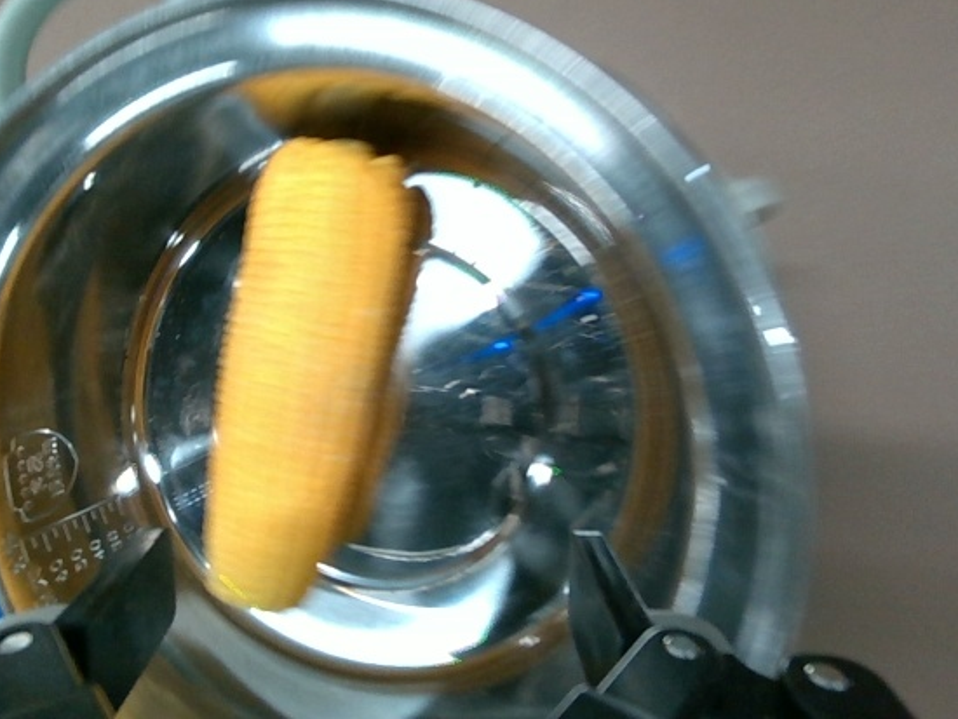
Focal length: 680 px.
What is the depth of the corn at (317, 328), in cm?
19.2
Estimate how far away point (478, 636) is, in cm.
22.3
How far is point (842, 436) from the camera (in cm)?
25.8
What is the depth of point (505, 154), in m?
0.189
